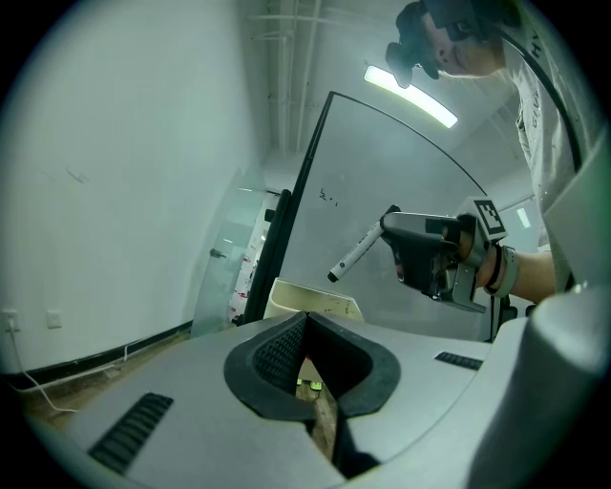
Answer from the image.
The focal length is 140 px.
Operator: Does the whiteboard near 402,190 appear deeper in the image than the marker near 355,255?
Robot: Yes.
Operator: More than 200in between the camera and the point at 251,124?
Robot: No.
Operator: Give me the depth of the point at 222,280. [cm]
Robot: ~199cm.
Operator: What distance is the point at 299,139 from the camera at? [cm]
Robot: ~255cm.
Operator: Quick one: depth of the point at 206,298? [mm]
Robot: ~1658mm.
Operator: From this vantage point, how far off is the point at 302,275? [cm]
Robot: ~27cm.
